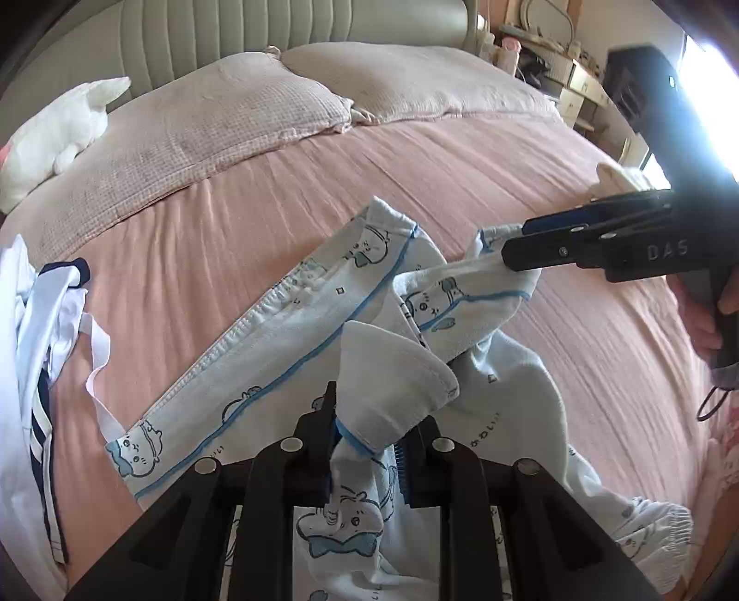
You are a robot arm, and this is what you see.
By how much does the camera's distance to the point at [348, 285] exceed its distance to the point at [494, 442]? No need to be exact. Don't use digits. five centimetres
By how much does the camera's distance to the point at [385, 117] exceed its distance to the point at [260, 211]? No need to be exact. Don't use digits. eleven centimetres
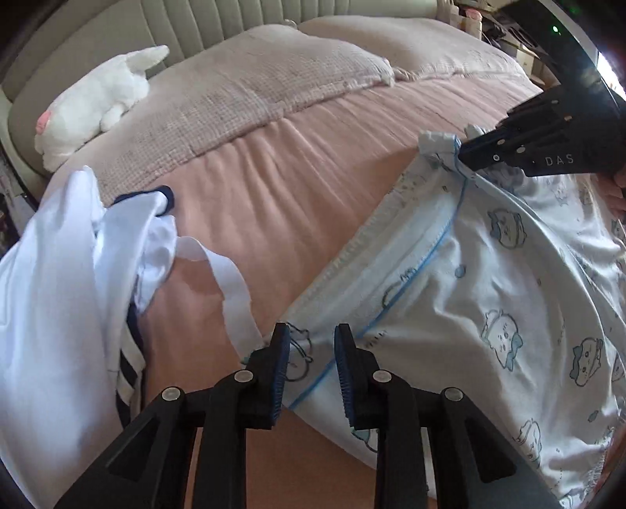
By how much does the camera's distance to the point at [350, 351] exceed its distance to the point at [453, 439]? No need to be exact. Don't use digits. five centimetres
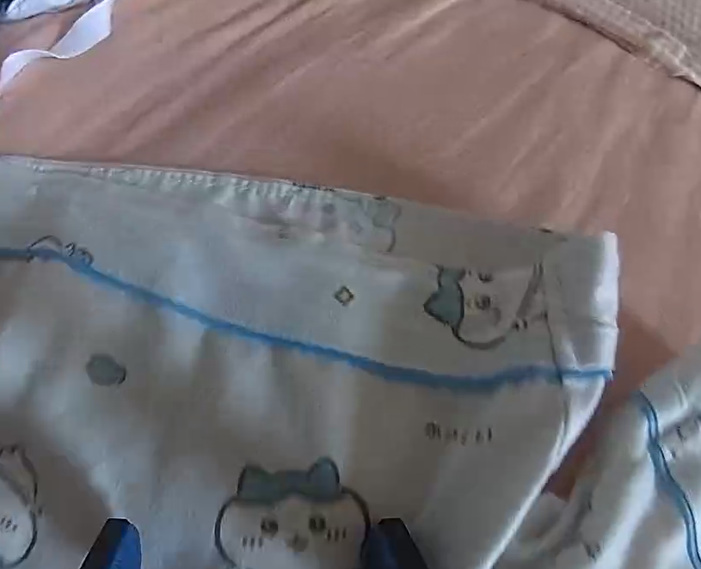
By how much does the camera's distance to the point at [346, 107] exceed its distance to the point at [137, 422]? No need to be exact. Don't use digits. eight centimetres
